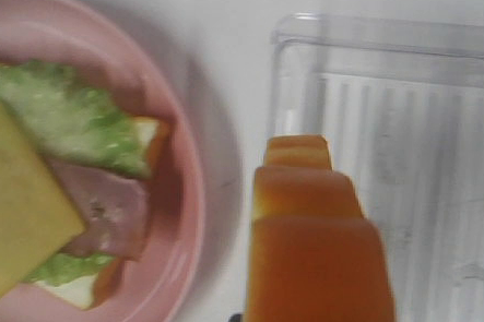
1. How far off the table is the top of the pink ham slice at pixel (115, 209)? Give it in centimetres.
3.2 centimetres.
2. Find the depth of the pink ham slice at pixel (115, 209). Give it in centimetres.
26.6 centimetres.
